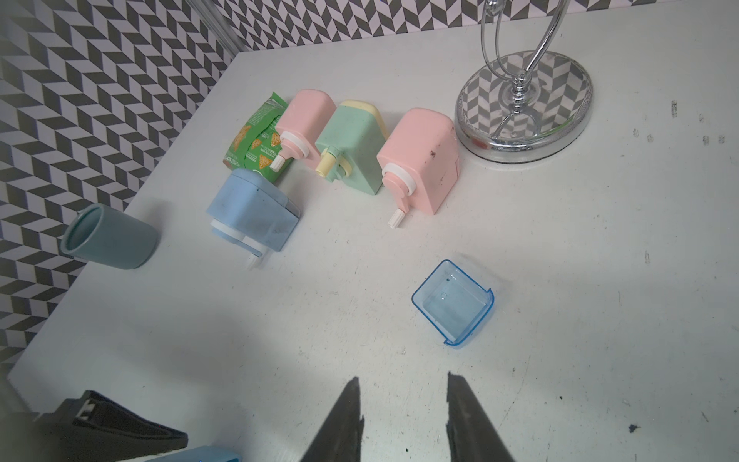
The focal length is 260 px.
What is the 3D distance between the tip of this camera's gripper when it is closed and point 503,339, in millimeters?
163

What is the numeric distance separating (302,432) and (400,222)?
21.1 cm

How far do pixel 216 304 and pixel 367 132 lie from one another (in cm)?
26.9

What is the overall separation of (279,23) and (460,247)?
0.594 meters

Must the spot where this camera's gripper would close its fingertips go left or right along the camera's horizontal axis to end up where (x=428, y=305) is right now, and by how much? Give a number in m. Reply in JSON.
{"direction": "right", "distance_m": 0.042}

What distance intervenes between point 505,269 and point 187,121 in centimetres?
72.2

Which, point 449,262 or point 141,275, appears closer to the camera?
point 449,262

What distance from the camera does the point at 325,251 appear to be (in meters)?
0.307

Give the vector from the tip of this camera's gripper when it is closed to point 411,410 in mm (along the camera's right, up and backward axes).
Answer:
(21, -85, -123)

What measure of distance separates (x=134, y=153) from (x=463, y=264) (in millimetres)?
673

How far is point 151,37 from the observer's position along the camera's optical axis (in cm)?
53.1

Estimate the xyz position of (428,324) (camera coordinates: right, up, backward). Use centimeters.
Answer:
(4.5, -7.6, -24.1)

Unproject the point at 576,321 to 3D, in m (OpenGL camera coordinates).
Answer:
(0.160, -0.065, -0.211)

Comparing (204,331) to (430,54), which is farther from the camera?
(430,54)

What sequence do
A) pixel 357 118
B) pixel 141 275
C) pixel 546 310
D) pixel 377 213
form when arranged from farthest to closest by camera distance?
pixel 141 275
pixel 377 213
pixel 357 118
pixel 546 310

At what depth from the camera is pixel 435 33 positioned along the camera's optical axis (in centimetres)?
42.6

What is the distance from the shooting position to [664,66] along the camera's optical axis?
0.286 metres

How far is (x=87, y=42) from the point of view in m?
0.458

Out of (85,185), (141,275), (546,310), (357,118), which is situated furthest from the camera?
(85,185)

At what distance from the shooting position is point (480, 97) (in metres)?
0.309

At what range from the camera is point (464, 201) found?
28.3cm

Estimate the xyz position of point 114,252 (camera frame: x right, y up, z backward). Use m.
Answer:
(-0.379, -0.021, -0.367)

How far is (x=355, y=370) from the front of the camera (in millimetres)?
243

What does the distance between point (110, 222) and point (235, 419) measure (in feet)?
1.030

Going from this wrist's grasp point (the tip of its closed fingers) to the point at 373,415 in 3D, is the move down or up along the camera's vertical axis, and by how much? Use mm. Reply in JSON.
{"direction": "down", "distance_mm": 94}

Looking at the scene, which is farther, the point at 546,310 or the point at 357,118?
the point at 357,118

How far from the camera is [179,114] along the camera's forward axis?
58.5cm
